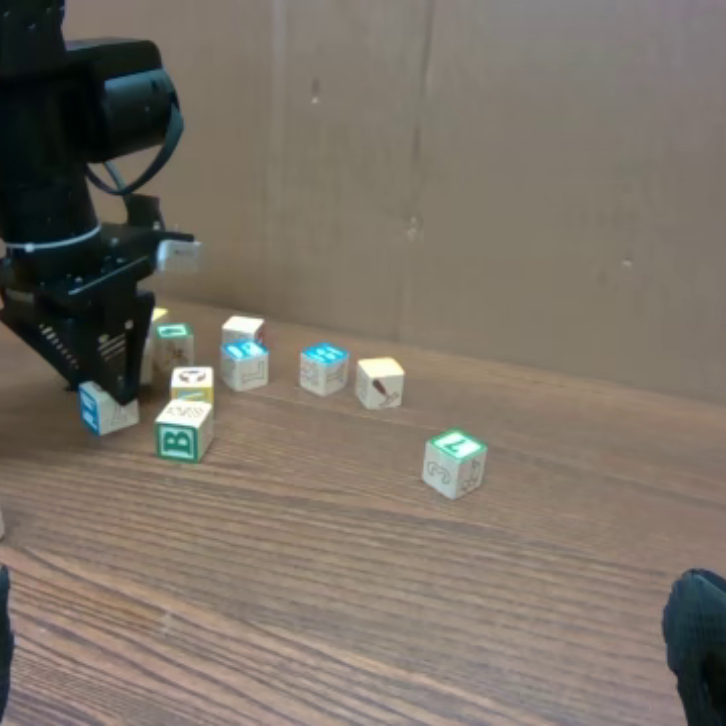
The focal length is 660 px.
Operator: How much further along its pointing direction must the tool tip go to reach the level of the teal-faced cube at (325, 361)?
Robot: Estimated 0.410 meters.
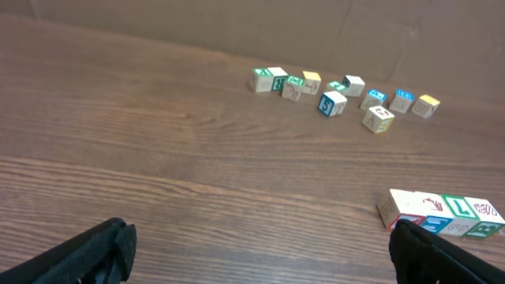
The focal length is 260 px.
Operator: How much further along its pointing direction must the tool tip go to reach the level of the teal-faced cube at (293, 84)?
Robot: Estimated 0.364 meters.
